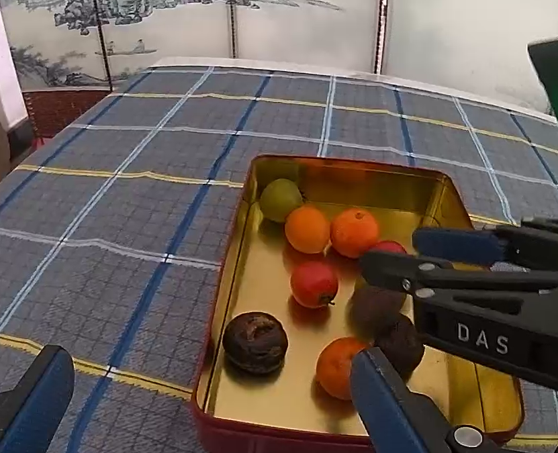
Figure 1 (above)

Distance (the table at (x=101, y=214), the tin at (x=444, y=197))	311 mm
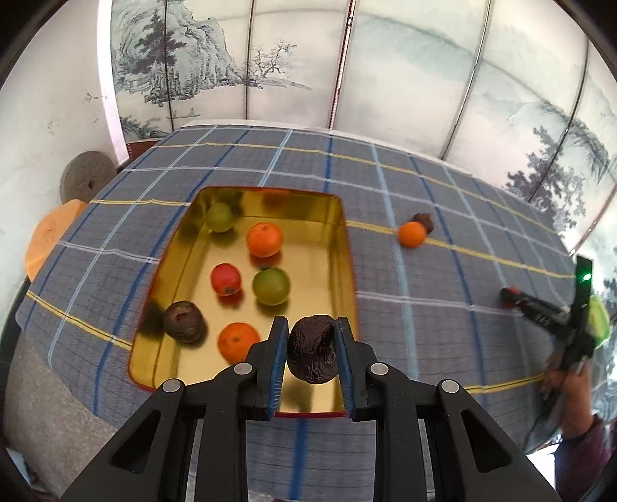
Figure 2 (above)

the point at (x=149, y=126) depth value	1069 mm
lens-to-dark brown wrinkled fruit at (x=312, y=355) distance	112 mm
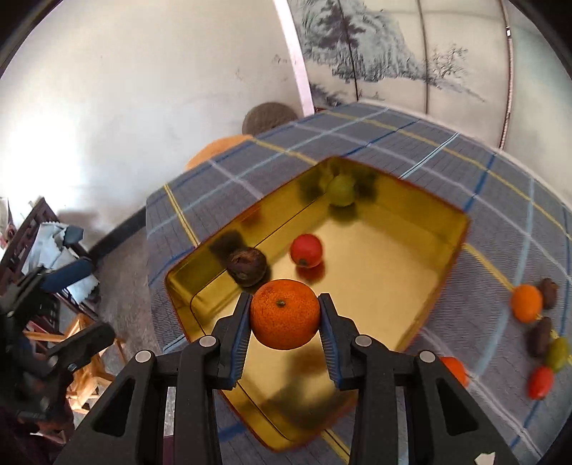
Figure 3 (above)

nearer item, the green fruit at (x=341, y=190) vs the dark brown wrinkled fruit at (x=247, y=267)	the dark brown wrinkled fruit
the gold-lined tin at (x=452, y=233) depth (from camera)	174 mm
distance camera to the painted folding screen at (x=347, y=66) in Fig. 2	645 mm
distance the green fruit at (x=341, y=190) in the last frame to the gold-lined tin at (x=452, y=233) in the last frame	131 mm
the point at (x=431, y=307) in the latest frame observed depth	116 mm
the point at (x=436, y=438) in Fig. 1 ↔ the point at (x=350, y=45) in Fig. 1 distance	1072 mm
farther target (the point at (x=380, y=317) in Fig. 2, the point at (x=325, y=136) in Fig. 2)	the point at (x=325, y=136) in Fig. 2
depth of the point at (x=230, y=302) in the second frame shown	229 mm
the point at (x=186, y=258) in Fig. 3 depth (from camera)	189 mm
